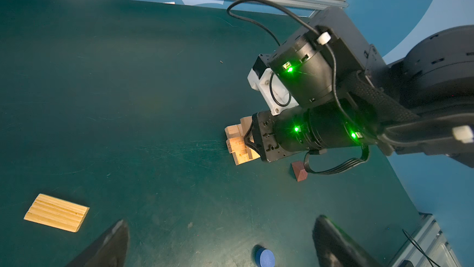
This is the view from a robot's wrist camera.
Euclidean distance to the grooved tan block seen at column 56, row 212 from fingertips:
10 inches
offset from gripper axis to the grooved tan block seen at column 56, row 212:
left by 8 inches / down by 5 inches
